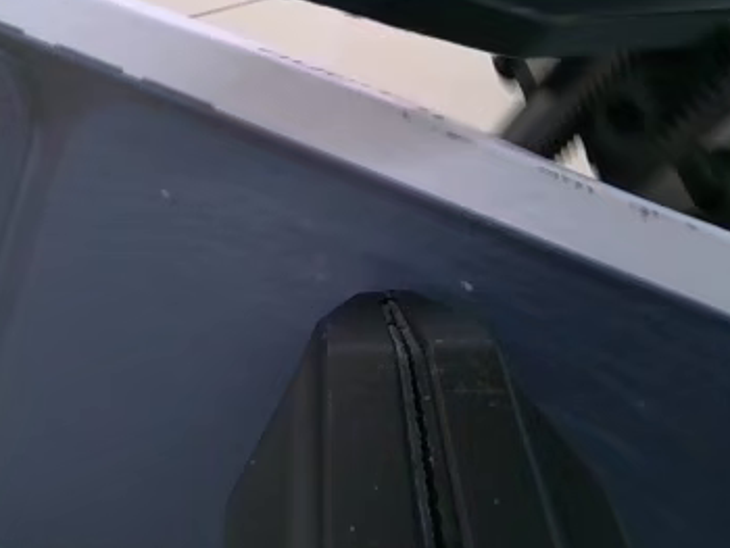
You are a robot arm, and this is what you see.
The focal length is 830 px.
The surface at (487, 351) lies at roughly 7.9 cm from the camera.
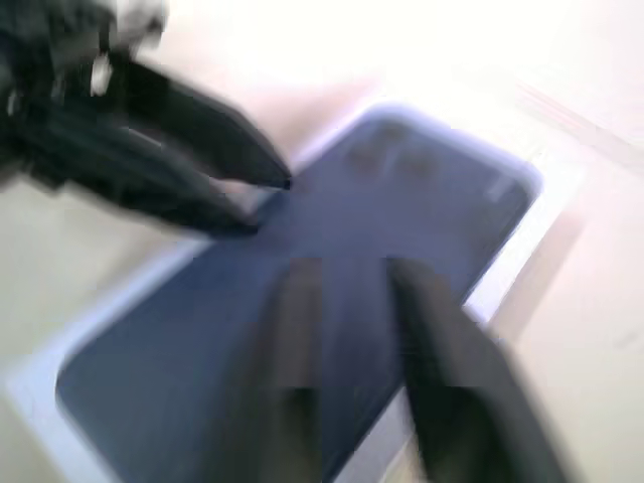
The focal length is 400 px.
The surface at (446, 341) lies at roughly 6.6 cm from the camera.
